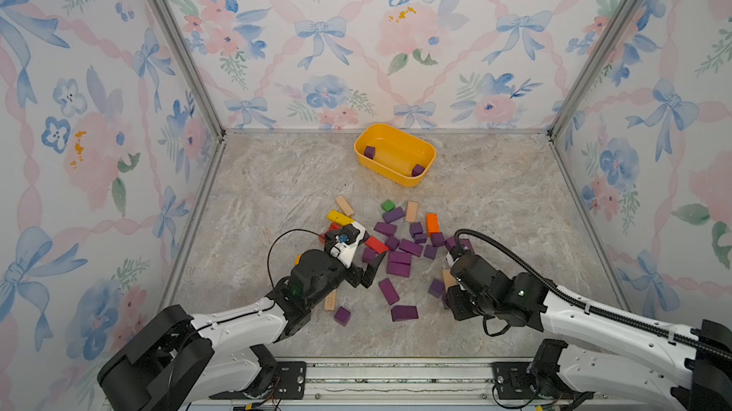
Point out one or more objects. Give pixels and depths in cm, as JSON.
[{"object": "purple cube", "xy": [437, 288], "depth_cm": 86.6}, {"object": "purple cube", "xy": [342, 315], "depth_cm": 82.5}, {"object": "natural wood brick", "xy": [346, 208], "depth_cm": 102.5}, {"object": "natural wood brick", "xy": [411, 211], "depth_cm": 102.4}, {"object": "yellow long brick", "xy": [340, 218], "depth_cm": 100.2}, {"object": "purple large block", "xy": [398, 264], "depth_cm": 92.7}]
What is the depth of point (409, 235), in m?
0.98
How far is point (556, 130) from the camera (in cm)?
123.9
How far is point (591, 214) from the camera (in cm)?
108.1
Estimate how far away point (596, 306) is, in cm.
51.5
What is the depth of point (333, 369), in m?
0.78
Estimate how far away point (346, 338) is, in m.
0.82
